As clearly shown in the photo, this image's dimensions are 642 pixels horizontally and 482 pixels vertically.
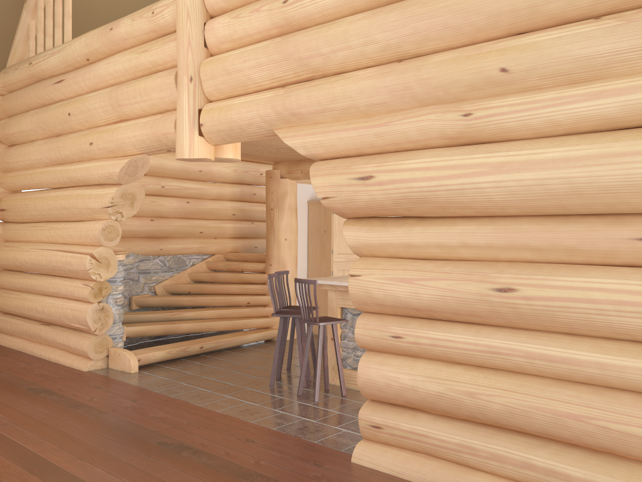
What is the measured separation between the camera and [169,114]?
6.63 meters

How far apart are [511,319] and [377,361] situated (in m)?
1.19

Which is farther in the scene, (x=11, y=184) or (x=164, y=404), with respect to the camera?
(x=11, y=184)

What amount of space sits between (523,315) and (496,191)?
837mm

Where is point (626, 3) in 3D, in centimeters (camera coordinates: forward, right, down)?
(360, 185, -144)

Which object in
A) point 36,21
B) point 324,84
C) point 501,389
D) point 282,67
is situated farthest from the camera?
point 36,21

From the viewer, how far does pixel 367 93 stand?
15.6 ft

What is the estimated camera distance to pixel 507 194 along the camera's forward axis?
395 cm

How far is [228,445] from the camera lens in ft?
16.7

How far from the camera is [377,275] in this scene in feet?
15.3

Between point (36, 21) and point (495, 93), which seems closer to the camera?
point (495, 93)

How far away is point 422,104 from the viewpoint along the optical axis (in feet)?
14.8

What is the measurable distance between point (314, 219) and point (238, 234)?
153 centimetres

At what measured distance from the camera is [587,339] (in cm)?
372

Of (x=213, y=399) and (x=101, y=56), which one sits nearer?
(x=213, y=399)

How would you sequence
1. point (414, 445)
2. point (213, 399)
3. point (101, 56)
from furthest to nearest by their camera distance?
point (101, 56) > point (213, 399) > point (414, 445)

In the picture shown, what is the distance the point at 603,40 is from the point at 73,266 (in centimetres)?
681

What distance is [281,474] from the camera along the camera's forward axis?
448 centimetres

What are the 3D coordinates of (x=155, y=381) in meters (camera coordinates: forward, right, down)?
(7.29, -2.02, 1.71)

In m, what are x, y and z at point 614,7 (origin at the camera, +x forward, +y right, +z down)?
(3.65, 1.80, -1.43)

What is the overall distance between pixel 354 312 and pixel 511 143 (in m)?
3.46

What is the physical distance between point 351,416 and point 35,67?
693 cm

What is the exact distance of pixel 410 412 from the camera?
15.0 ft
